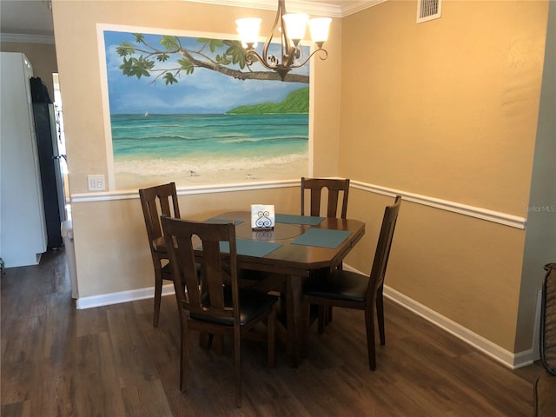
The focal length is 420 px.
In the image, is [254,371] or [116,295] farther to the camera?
[116,295]

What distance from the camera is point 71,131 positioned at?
310 centimetres

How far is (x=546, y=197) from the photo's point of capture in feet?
7.79

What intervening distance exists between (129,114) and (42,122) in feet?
6.08

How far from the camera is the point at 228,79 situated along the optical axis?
3.52m

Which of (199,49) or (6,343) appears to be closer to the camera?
(6,343)

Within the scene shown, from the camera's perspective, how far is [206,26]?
3.37 metres

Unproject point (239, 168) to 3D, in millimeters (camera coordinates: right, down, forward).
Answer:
(-335, -343, 3684)

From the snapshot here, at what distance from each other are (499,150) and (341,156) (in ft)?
5.62

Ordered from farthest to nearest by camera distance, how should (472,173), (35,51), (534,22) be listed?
(35,51) > (472,173) > (534,22)

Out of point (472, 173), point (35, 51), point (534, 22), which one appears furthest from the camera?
point (35, 51)

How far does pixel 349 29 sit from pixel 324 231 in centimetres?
203

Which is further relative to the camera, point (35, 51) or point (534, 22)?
point (35, 51)

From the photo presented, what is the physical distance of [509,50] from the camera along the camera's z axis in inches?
92.4

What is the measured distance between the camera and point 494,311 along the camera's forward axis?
259cm

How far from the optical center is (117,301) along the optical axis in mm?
3426

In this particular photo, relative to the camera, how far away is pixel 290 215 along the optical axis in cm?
316

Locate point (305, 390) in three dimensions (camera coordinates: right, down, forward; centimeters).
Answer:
(15, 99, 230)

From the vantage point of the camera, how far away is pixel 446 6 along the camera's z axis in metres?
2.72

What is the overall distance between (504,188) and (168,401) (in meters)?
2.20

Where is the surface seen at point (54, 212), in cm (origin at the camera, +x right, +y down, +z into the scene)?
(-252, 4, 478)

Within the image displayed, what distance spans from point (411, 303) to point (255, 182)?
1.63m

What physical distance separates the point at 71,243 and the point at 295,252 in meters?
2.04
